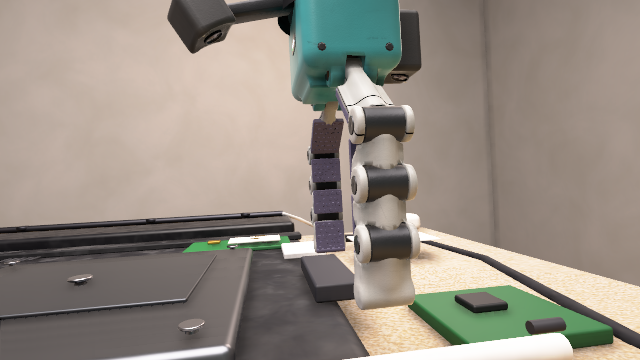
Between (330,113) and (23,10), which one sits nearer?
(330,113)

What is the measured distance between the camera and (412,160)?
238.4 cm

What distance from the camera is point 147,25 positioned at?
7.020 ft

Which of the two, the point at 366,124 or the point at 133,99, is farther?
the point at 133,99

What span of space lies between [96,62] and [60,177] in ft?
2.29

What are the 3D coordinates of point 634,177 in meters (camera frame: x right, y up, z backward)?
(1.330, 0.011, -1.518)

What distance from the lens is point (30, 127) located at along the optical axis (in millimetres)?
2038

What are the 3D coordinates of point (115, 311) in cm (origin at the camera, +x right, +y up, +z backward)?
(-17.9, -11.5, -31.4)

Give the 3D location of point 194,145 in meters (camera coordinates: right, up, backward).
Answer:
(-0.760, 0.209, -2.173)

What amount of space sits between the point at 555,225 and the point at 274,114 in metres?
1.72

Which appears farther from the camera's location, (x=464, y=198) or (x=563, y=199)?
(x=464, y=198)

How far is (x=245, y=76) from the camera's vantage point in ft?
7.30

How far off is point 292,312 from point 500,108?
2409mm

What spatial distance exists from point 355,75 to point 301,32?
3.6 cm

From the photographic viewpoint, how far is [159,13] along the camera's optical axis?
7.056 feet

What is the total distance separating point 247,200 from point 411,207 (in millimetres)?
1068

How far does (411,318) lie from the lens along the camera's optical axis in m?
0.41

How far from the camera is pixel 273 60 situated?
7.386 ft

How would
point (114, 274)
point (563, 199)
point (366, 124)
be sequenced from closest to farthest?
point (366, 124)
point (114, 274)
point (563, 199)

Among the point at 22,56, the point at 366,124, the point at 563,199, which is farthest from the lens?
the point at 22,56

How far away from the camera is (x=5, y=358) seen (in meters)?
0.23

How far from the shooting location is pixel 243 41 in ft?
7.30

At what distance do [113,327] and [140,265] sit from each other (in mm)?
214
